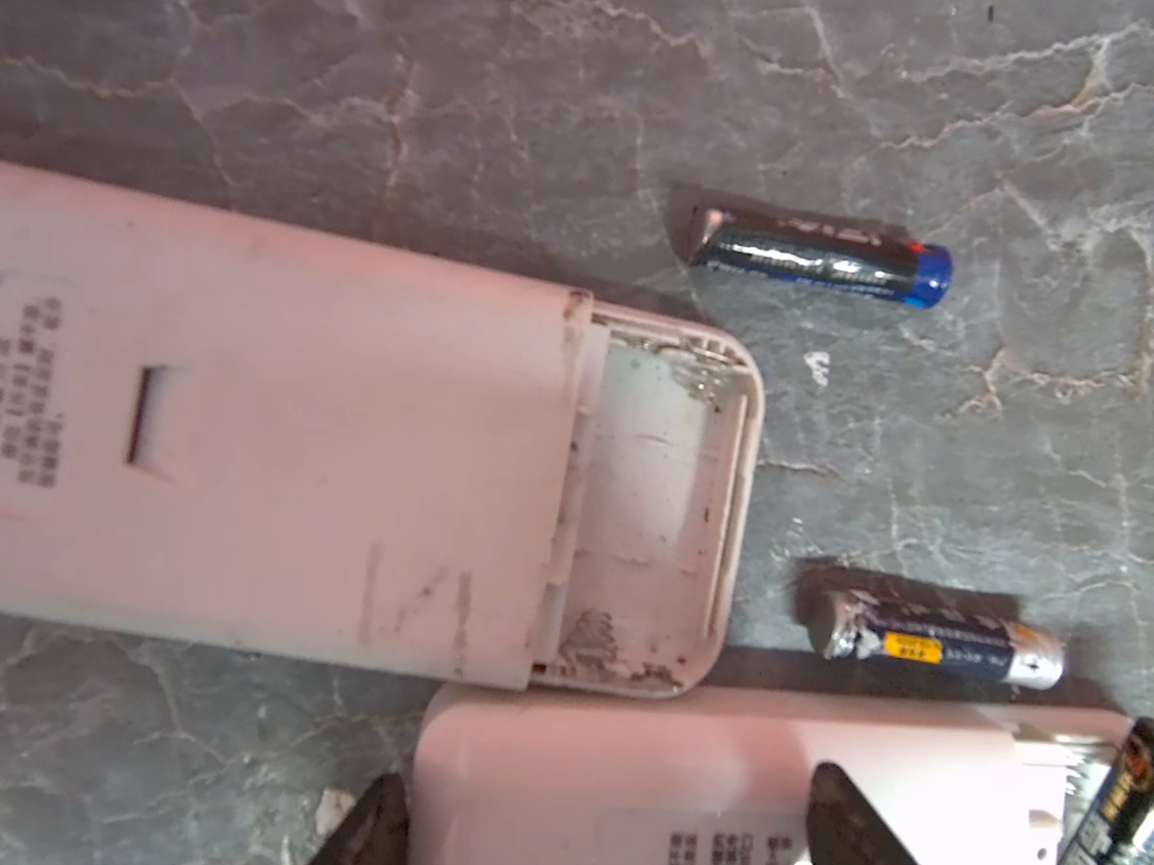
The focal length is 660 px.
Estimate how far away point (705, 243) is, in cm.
10.1
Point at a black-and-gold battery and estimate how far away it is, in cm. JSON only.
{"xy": [1113, 852], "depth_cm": 10.6}
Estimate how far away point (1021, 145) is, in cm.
11.8
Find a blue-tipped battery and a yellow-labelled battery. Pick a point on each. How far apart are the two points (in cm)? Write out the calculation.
Blue-tipped battery: at (865, 262), depth ≈ 10.4 cm
Yellow-labelled battery: at (918, 648), depth ≈ 10.7 cm
Gap across the image ≈ 5.9 cm
Depth gap = 10.7 − 10.4 = 0.3 cm
Straight-line distance = √(gap across the image² + depth gap²) = √(5.9² + 0.3²) = 5.9 cm
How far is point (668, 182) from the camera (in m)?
0.11
